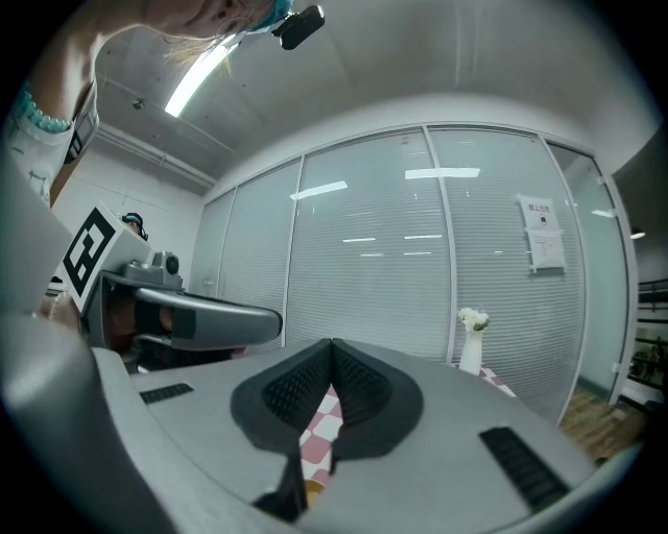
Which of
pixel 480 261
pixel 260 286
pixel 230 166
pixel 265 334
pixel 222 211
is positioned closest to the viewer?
pixel 265 334

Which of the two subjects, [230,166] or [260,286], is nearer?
[260,286]

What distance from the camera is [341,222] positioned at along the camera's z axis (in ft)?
3.485

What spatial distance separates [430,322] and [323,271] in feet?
2.381

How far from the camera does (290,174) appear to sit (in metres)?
1.375

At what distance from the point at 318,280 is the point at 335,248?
0.791 ft

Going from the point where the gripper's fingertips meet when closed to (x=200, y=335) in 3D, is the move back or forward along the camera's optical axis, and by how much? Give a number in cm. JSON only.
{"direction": "back", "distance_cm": 3.2}

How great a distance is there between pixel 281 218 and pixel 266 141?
1.392m

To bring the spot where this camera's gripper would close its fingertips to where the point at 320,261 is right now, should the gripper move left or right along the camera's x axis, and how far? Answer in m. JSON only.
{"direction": "left", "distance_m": 0.096}

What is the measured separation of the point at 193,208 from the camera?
2071 mm

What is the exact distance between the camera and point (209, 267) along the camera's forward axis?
173.3 cm

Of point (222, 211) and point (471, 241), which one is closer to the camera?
point (471, 241)

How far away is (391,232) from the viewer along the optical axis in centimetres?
91.6

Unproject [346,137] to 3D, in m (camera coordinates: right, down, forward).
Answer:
(0.089, -1.111, 1.169)

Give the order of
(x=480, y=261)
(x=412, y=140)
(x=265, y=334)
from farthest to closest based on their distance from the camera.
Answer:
(x=412, y=140) > (x=480, y=261) > (x=265, y=334)

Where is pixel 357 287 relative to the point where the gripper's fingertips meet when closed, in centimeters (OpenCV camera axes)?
(13.9, 9.6, 84.2)

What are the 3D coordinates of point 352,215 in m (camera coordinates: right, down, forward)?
(0.111, -0.324, 1.040)

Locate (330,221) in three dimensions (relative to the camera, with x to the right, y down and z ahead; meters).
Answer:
(-0.039, -0.296, 1.102)

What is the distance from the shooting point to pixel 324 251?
3.545 feet

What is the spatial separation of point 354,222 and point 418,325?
74.1 centimetres

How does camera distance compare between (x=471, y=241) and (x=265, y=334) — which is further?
(x=471, y=241)

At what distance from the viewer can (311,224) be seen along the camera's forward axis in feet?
3.821

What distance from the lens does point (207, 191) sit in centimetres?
224.3

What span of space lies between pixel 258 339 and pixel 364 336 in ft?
2.927

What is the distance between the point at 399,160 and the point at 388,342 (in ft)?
3.970

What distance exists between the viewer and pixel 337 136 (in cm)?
121.7

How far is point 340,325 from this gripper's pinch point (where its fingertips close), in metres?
0.909
